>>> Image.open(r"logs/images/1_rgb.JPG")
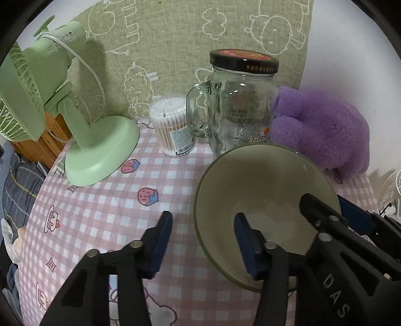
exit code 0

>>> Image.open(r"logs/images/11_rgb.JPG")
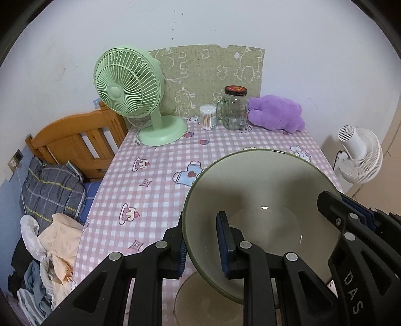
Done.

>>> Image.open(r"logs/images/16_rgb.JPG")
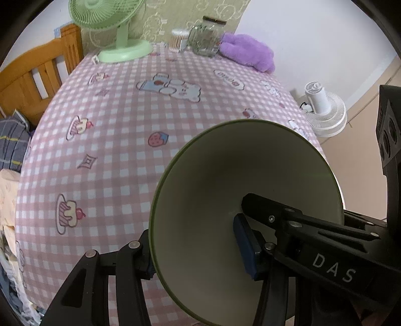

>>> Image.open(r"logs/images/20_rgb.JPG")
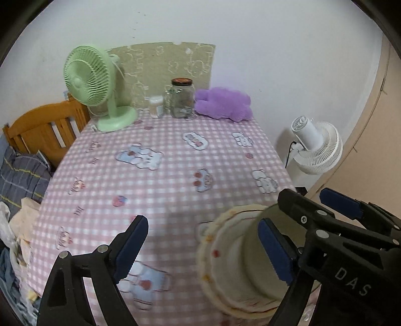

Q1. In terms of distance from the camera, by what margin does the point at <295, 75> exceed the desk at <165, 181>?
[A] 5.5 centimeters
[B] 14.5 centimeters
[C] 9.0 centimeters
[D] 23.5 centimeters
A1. [B]

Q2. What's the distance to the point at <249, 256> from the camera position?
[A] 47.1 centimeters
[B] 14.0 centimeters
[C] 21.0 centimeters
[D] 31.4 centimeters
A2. [B]

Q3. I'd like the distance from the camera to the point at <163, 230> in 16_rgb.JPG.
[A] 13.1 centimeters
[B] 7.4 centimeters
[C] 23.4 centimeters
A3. [B]

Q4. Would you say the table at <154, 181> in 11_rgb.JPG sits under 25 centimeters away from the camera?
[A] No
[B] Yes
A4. [A]

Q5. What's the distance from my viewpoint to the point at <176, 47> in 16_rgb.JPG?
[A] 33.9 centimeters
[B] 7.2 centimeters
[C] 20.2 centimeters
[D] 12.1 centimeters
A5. [A]

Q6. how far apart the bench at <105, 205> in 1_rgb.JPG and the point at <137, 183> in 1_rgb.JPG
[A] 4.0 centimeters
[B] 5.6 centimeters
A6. [B]

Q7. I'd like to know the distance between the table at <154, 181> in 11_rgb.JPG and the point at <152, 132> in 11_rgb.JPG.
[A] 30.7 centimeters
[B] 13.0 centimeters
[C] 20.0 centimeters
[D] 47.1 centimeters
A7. [C]

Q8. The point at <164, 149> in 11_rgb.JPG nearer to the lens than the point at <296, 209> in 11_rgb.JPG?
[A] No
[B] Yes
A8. [A]

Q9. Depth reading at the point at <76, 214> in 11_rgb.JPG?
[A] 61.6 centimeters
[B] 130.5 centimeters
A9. [A]

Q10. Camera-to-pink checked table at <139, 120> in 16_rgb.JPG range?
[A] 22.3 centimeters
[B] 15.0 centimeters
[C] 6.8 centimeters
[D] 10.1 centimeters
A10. [A]

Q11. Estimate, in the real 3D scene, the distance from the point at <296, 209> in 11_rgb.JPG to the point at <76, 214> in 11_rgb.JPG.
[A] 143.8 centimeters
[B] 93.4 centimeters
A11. [B]

